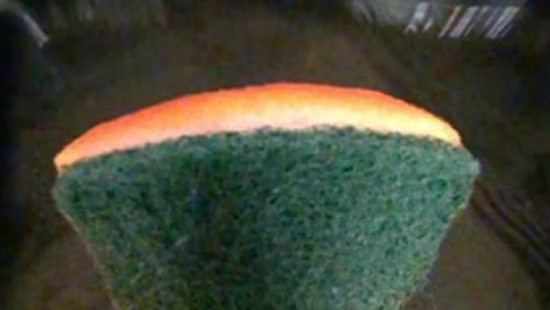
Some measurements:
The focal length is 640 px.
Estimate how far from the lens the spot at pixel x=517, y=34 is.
Approx. 20.9 centimeters
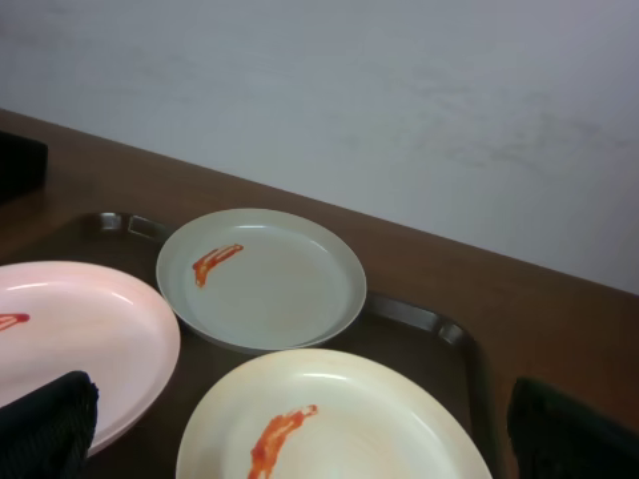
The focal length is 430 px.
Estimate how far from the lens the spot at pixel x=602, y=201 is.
Approx. 56.9 centimeters
